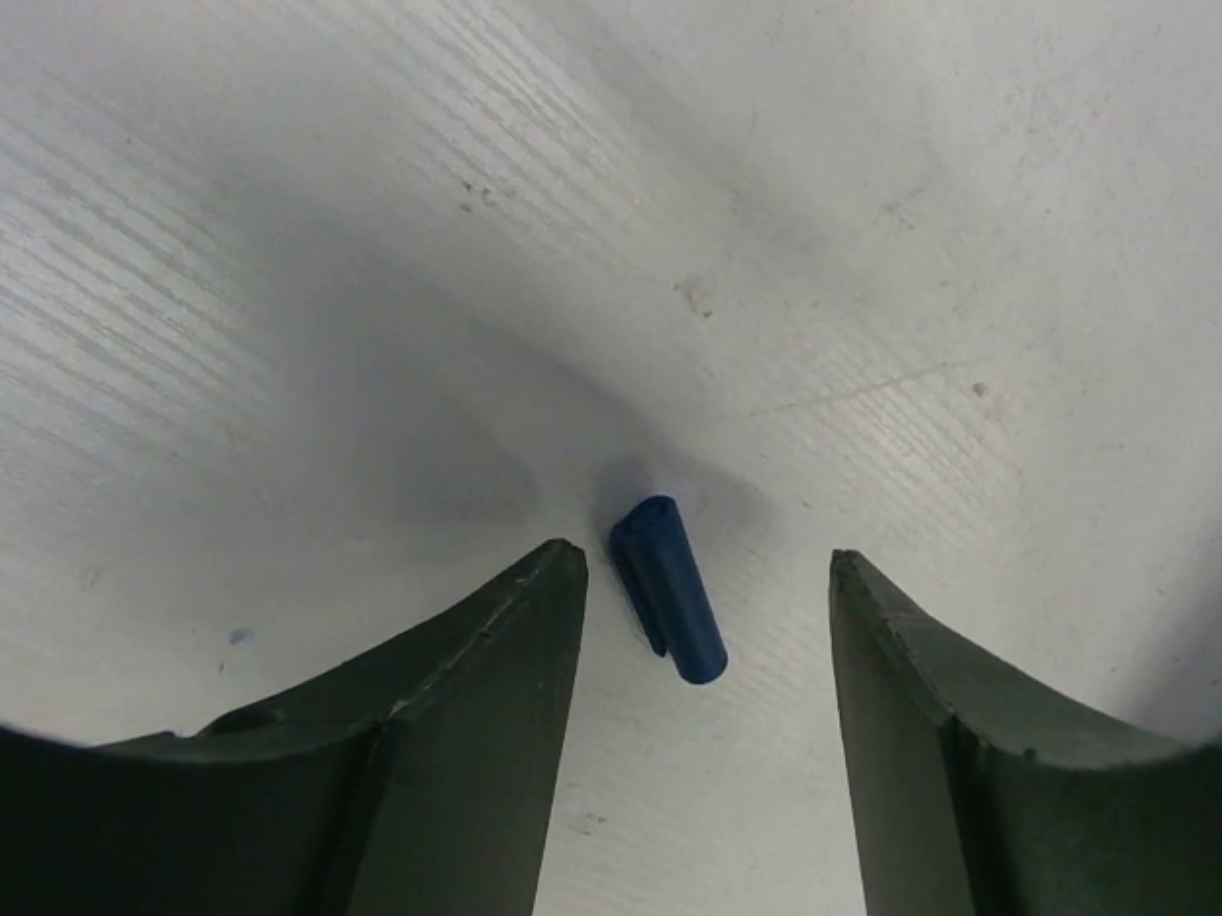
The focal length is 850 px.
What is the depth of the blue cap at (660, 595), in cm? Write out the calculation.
Physical size ≈ 1.4 cm
Edges: (633, 605), (701, 581)
Size in pixels = √((701 − 633)² + (605 − 581)²) = 72 px
Distance = focal length × physical size / size in pixels = 850 × 1.4 / 72 = 16.5 cm
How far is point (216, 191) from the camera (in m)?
0.120
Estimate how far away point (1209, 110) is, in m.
0.184
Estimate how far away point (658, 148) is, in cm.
14.1
